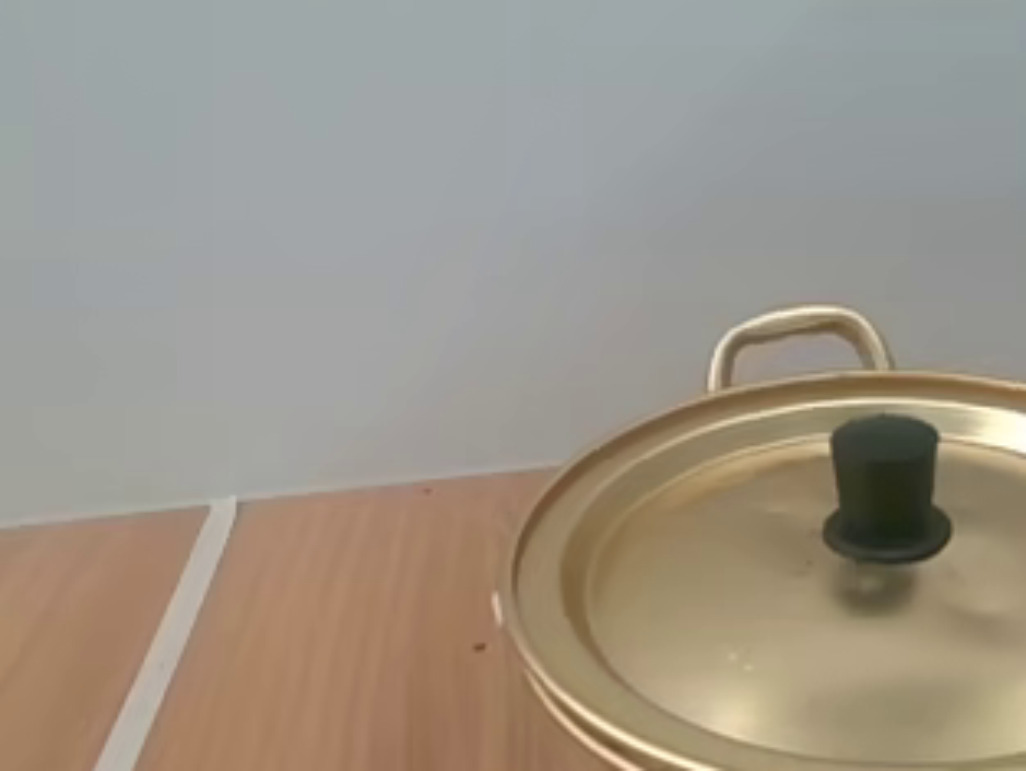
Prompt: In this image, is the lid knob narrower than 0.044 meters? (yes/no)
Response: Yes

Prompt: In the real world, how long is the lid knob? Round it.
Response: 0.03 meters

